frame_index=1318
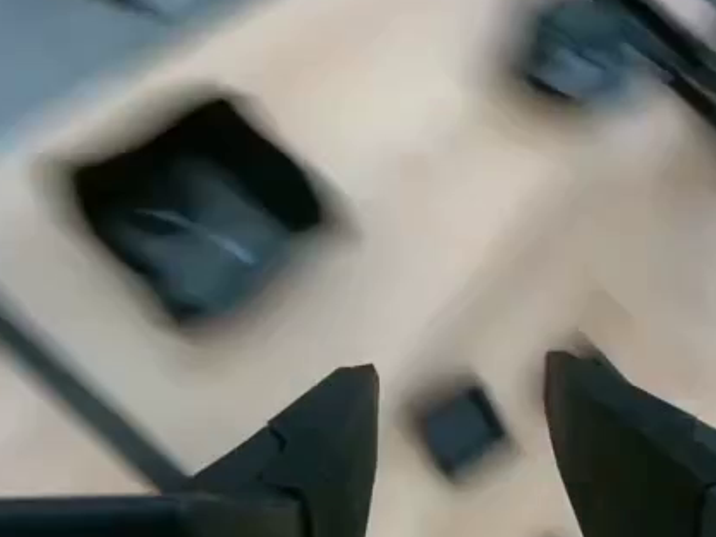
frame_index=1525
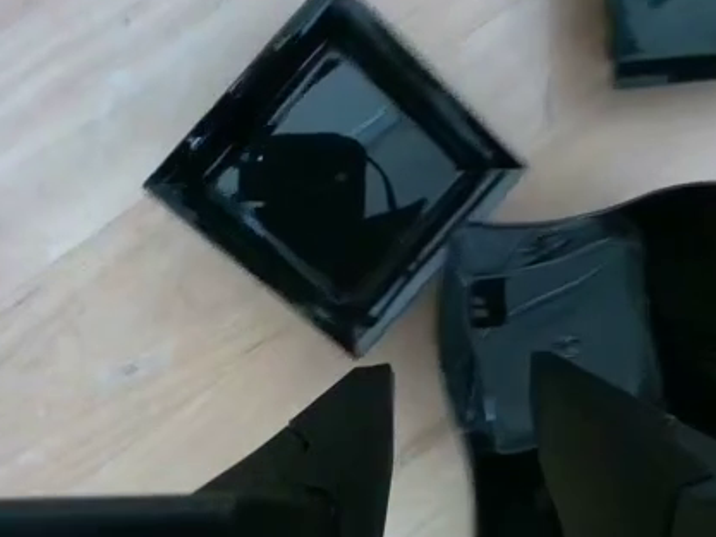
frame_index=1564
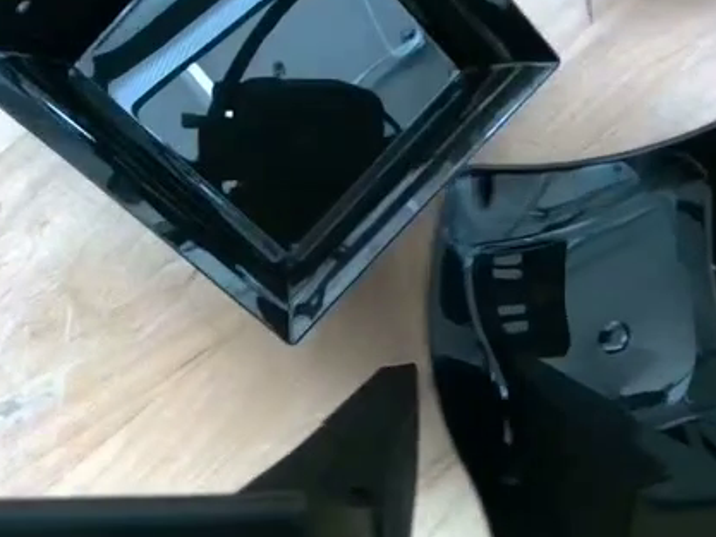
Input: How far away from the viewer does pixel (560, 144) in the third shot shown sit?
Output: 107 mm
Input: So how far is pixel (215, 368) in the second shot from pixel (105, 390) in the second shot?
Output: 27 mm
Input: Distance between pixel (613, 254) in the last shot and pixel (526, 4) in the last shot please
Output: 52 mm
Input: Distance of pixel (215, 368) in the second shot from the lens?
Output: 145 mm
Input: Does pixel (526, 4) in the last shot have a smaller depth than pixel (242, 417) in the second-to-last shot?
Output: yep
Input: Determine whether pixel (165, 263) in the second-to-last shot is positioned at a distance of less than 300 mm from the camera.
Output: yep
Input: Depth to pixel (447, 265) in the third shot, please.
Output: 108 mm
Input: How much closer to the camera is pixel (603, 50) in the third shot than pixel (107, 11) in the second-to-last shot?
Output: 26 mm
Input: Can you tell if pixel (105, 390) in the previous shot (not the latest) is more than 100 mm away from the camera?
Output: yep
